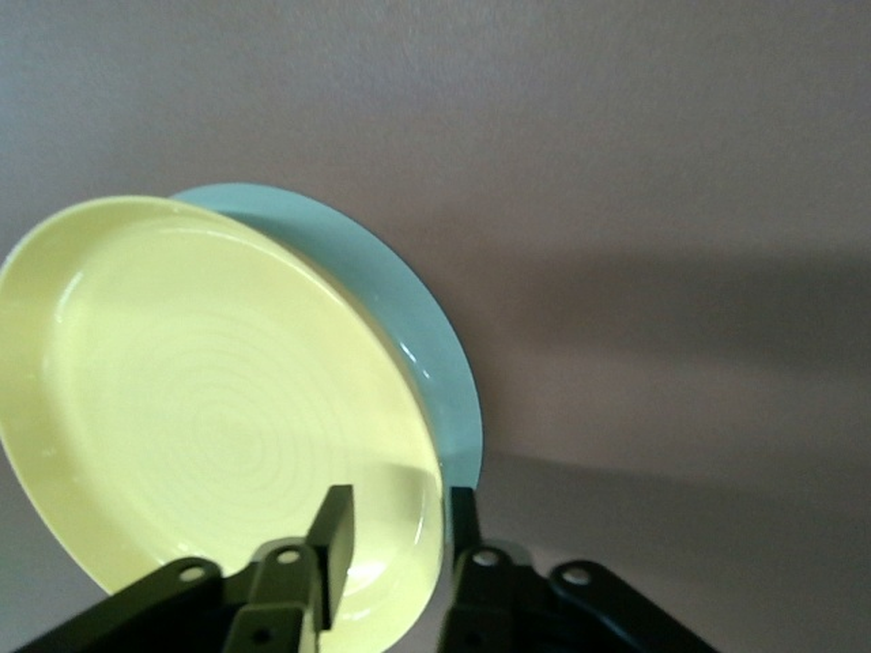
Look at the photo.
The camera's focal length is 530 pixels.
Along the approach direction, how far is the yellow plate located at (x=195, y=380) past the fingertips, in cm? about 4 centimetres
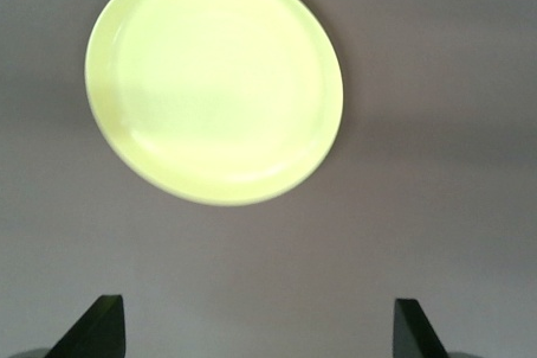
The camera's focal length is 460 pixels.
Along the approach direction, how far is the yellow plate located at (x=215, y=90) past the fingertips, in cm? about 19 centimetres
